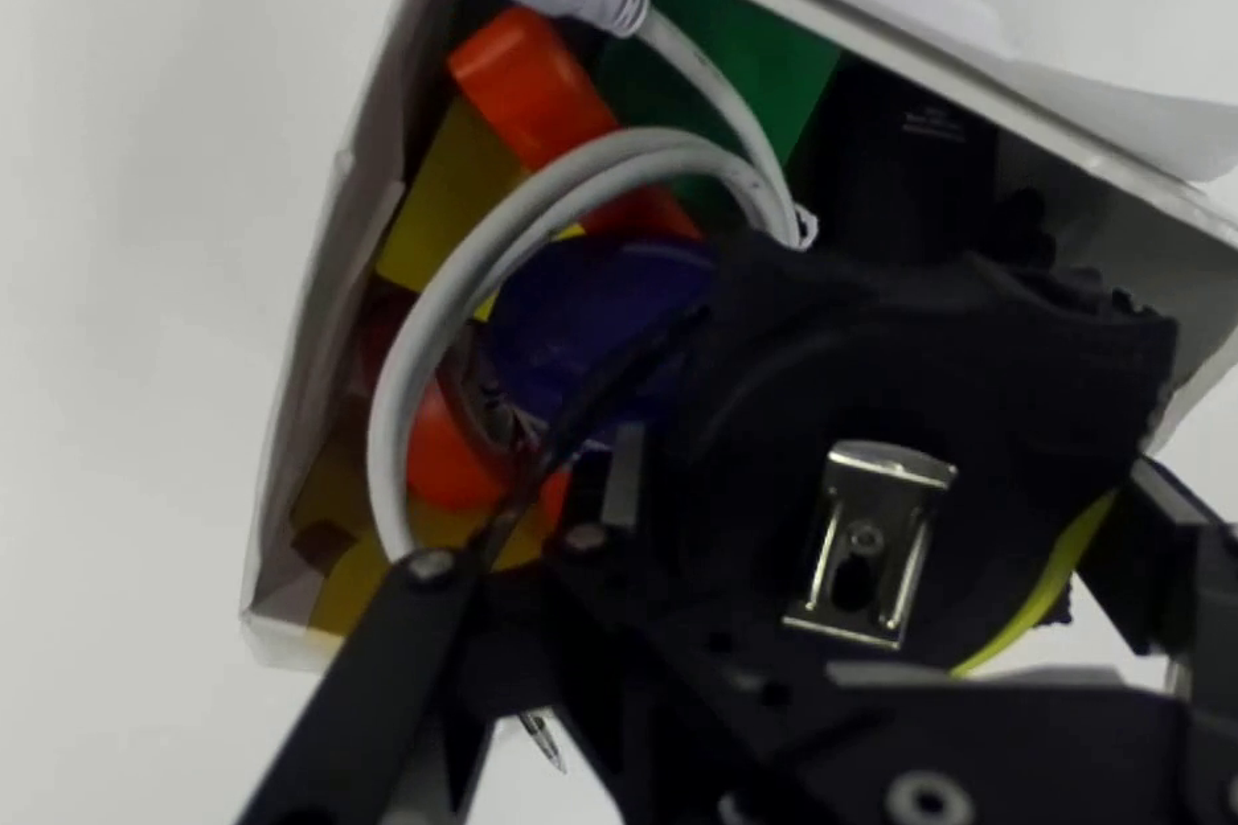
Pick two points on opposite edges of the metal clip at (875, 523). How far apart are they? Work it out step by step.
Real size: about 3.2 cm
Edge pixels: (843, 639), (897, 446)
Size in the image = sqrt((897 - 843)^2 + (639 - 446)^2) = 200 px
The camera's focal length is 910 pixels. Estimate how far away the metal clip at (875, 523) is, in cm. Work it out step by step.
Depth = focal length * real size / size in the image = 910 * 3.2 / 200 = 14.6 cm
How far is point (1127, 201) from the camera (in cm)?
23.0
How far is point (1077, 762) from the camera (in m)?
0.079
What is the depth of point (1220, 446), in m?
0.334
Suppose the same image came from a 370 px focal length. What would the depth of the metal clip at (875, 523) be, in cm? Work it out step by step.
Depth = focal length * real size / size in the image = 370 * 3.2 / 200 = 5.9 cm
